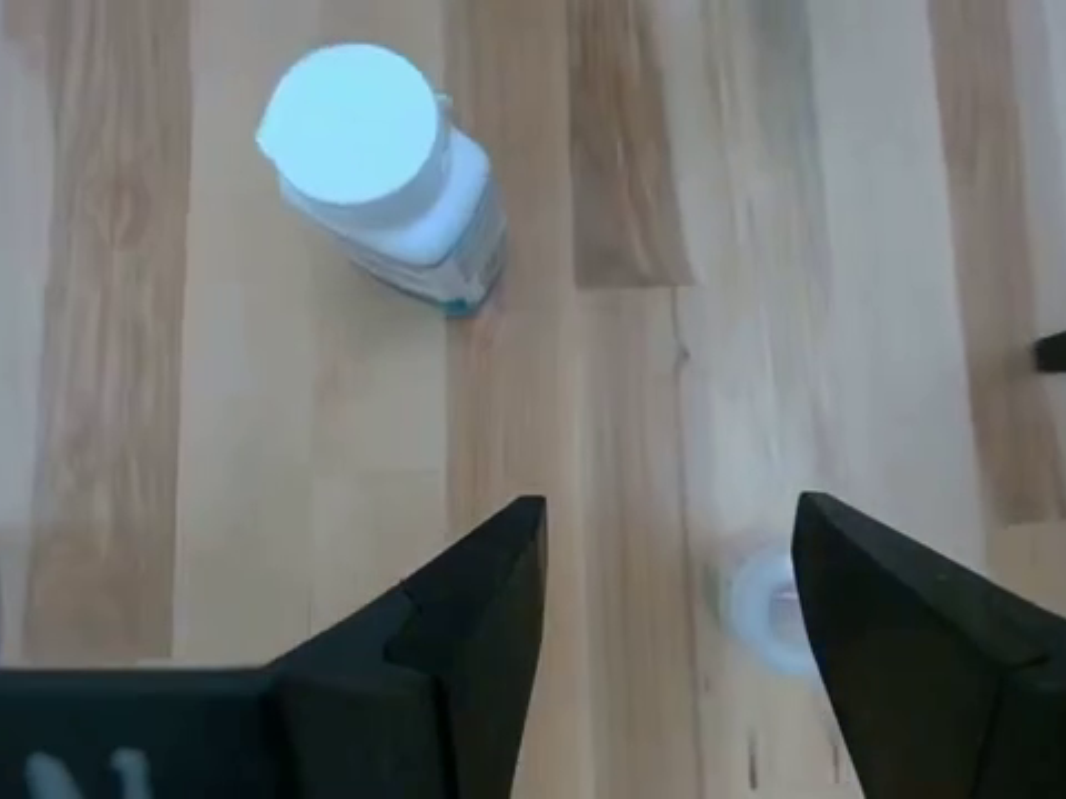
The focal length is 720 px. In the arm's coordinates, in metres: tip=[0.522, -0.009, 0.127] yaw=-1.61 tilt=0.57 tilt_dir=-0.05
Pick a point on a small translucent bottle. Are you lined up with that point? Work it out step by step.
Small translucent bottle: pixel (385, 174)
Where the gripper would land: (636, 544)
Gap right in the picture ≈ -0.060 m
Gap up in the picture ≈ 0.080 m
Picture right, in the arm's axes = (cos(yaw), sin(yaw)) = (cos(-1.61), sin(-1.61)) = (-0.039, -0.999)
Picture up, in the arm's axes = (-sin(yaw), cos(yaw)) = (0.999, -0.039)
Move = gap right × picture right + gap up × picture up = -0.060 × (-0.039, -0.999) + 0.080 × (0.999, -0.039) = (0.082, 0.057) m
Target = tip + move = (0.522, -0.009) + (0.082, 0.057) = (0.604, 0.048) m
Distance to move = √(0.082² + 0.057²) = 0.100 m
Lined up (within 0.02 m)? 0.100 ≥ 0.02, so no
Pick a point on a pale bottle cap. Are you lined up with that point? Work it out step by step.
Pale bottle cap: pixel (352, 136)
Where the gripper would land: (636, 544)
Gap right in the picture ≈ -0.068 m
Gap up in the picture ≈ 0.088 m
Picture right, in the arm's axes = (cos(yaw), sin(yaw)) = (cos(-1.61), sin(-1.61)) = (-0.039, -0.999)
Picture up, in the arm's axes = (-sin(yaw), cos(yaw)) = (0.999, -0.039)
Move = gap right × picture right + gap up × picture up = -0.068 × (-0.039, -0.999) + 0.088 × (0.999, -0.039) = (0.091, 0.065) m
Target = tip + move = (0.522, -0.009) + (0.091, 0.065) = (0.613, 0.056) m
Distance to move = √(0.091² + 0.065²) = 0.112 m
Lined up (within 0.02 m)? 0.112 ≥ 0.02, so no
